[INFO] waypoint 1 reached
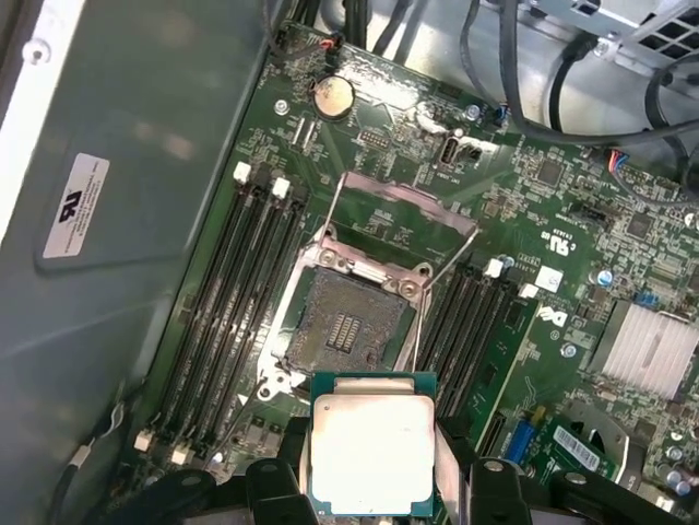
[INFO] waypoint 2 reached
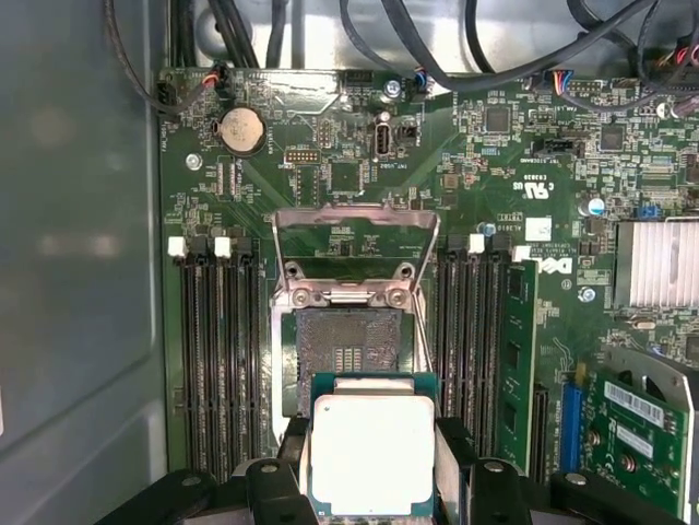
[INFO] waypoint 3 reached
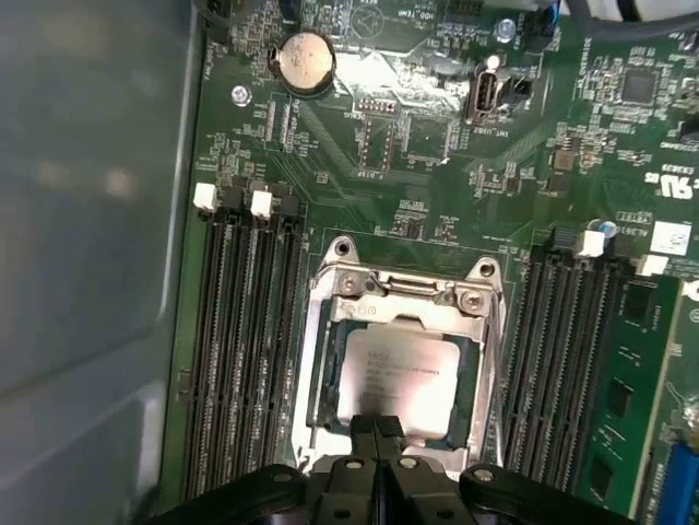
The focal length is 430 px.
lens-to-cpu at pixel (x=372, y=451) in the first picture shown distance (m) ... 0.150
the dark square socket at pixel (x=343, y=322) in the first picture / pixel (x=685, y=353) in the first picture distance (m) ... 0.187
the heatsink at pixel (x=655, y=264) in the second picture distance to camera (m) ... 0.208
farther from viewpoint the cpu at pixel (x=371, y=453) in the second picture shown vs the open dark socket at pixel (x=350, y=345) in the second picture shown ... open dark socket
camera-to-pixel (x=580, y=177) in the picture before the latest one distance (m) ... 0.215
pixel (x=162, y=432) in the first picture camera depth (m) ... 0.229
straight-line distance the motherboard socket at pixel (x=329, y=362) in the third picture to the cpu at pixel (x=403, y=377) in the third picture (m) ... 0.030
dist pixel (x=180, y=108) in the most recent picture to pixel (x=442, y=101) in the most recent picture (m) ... 0.098
